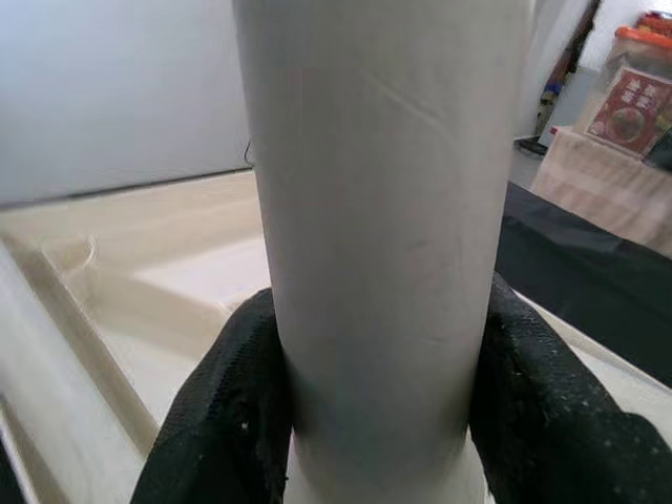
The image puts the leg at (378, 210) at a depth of 2.1 inches.
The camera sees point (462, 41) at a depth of 2.0 inches.
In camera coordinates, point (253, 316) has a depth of 2.9 inches.
